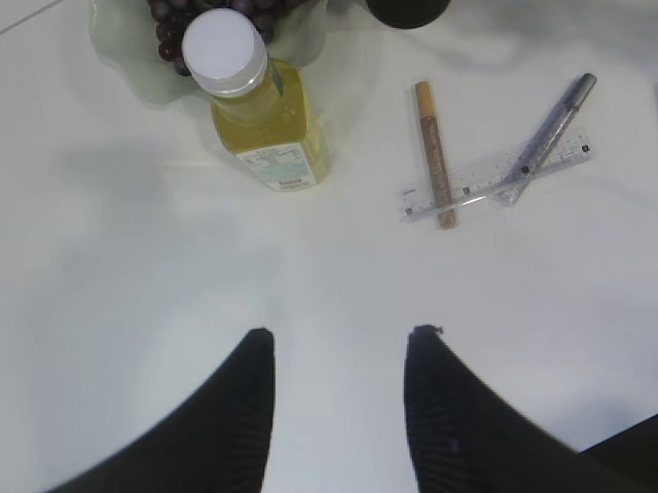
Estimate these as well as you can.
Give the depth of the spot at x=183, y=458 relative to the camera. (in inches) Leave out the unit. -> 3
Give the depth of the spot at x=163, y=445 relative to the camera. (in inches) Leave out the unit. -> 3
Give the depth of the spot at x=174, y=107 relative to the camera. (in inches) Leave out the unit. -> 19
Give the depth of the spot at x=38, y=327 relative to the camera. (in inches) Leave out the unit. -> 18
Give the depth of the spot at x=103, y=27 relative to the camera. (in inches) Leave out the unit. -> 17
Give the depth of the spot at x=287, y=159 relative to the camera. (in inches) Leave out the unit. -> 14
